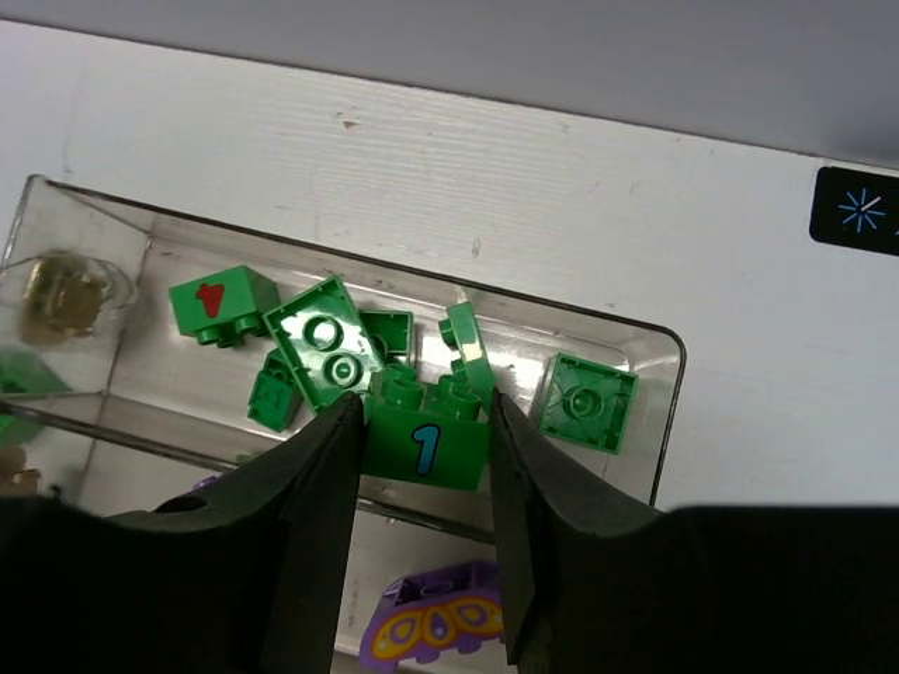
Looking at the small dark green lego at (329,351), you'd find the gripper off to the right in this shot.
Sliding the purple lego at (429,614) over to the small dark green lego at (329,351) would move it in the image in this vertical direction: up.
